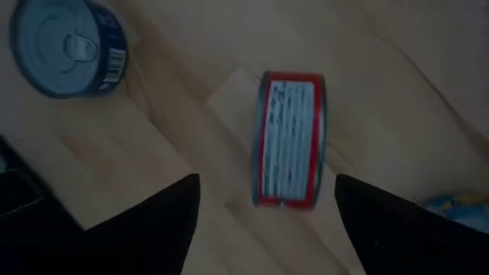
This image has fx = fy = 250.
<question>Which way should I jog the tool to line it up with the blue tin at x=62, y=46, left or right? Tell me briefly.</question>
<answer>From what I can see, left.</answer>
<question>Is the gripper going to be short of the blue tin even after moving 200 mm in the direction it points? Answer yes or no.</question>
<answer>No.</answer>
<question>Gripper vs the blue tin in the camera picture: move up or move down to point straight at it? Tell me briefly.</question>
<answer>It's up.</answer>
